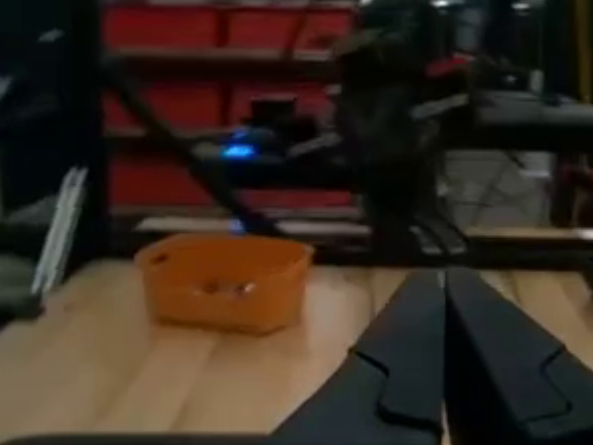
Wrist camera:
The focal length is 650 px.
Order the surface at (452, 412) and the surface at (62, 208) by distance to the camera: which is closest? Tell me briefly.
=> Closer: the surface at (452, 412)
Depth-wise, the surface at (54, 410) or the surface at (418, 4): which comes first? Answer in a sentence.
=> The surface at (54, 410) sits closer.
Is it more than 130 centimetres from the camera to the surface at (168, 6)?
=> Yep.
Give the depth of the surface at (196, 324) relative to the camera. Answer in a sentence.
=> It's 62.4 centimetres away.
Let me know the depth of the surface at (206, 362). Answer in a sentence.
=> The camera is 55.2 centimetres from the surface at (206, 362).
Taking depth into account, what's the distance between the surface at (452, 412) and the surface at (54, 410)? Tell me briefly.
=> Roughly 45.6 centimetres in a straight line.
